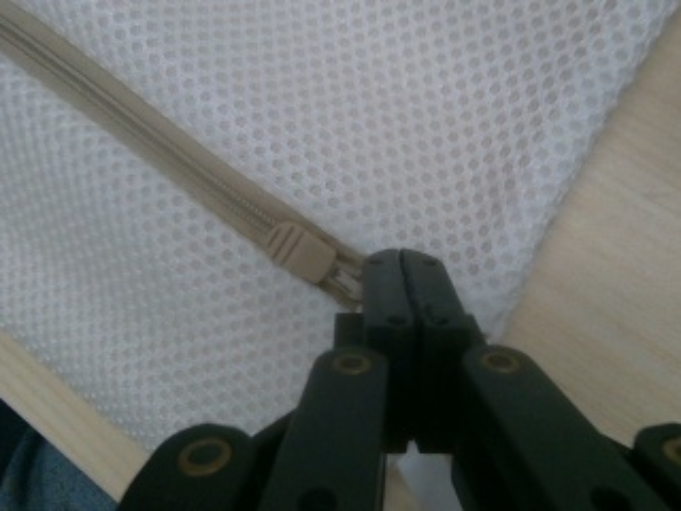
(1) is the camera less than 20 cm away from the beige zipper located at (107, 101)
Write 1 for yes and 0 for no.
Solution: 1
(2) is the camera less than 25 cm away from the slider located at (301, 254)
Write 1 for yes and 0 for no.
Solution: 1
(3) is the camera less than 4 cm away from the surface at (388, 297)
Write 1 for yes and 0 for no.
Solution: 0
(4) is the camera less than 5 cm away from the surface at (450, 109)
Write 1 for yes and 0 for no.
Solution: 0
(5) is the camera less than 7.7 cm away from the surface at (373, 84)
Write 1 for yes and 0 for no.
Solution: 0
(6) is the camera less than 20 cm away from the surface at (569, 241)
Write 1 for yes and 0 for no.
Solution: 1
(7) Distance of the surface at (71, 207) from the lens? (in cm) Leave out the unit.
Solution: 13.5
